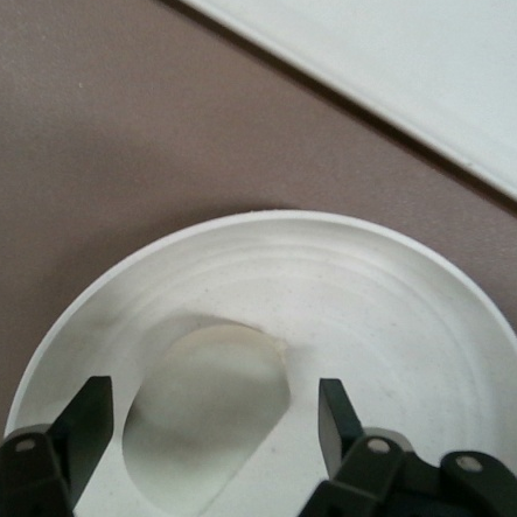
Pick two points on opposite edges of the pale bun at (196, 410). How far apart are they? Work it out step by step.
True size ≈ 6.8 cm
Edge pixels: (135, 485), (262, 332)
Size in the image = √((262 - 135)² + (485 - 332)²) = 199 px
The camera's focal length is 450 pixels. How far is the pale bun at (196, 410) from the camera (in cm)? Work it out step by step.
Distance = focal length × true size / size in the image = 450 × 6.8 / 199 = 15.4 cm
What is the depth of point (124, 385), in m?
0.169
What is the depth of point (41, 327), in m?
0.167
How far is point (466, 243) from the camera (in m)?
0.174
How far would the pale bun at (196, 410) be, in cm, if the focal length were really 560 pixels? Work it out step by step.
Distance = focal length × true size / size in the image = 560 × 6.8 / 199 = 19.1 cm
